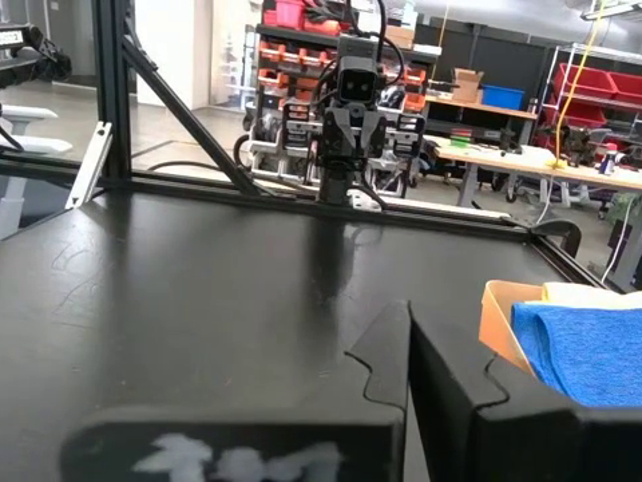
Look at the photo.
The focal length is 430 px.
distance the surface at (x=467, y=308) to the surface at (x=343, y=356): 0.19m
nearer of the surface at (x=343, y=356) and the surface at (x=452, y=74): The surface at (x=343, y=356)
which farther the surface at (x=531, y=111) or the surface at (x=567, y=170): The surface at (x=531, y=111)
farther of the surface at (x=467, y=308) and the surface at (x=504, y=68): The surface at (x=504, y=68)
